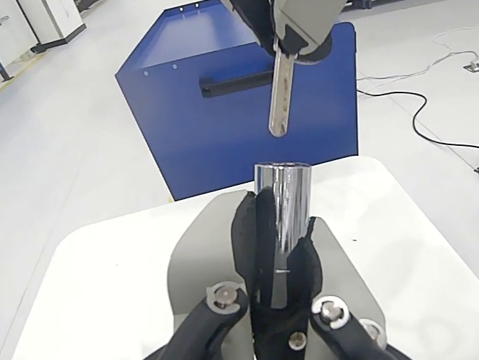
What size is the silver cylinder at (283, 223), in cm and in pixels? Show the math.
Physical size ~ 4.8 cm
Endpoints: (283, 163), (283, 307)
Size in pixels = 307 - 163 = 144 px
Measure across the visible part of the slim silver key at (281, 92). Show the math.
Physical size ~ 2.7 cm
Endpoints: (277, 137), (285, 53)
Size in pixels = sqrt((285 - 277)**2 + (137 - 53)**2) = 84 px
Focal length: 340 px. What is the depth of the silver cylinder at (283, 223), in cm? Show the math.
Depth = focal length * physical size / size in pixels = 340 * 4.8 / 144 = 11.3 cm
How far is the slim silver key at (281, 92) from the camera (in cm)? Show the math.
Depth = focal length * physical size / size in pixels = 340 * 2.7 / 84 = 10.9 cm
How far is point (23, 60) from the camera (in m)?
4.799
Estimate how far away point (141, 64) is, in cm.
61.9
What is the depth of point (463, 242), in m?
1.237
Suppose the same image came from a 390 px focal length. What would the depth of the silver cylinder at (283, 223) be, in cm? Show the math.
Depth = focal length * physical size / size in pixels = 390 * 4.8 / 144 = 13.0 cm
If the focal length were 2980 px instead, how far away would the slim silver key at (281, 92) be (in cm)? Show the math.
Depth = focal length * physical size / size in pixels = 2980 * 2.7 / 84 = 95.8 cm
